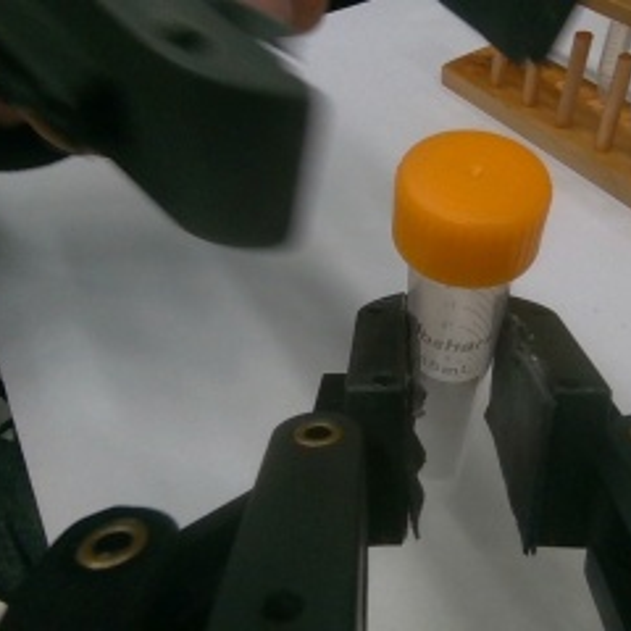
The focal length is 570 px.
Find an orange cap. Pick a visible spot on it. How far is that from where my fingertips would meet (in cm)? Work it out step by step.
Where the fingertips would meet: at (441, 348), depth ≈ 11.2 cm
Orange cap: at (471, 203), depth ≈ 6.0 cm
Ahead = object depth - fingertip depth = 6.0 - 11.2 = -5.2 cm
Right of the fingertips ≈ -0.1 cm
Down from the fingertips ≈ -1.8 cm
Straight-line distance = √(ahead² + right² + down²) = √((-5.2)² + (-0.1)² + (-1.8)²) = 5.5 cm
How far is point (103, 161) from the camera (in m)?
0.364
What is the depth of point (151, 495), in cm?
23.0
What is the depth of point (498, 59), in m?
0.376
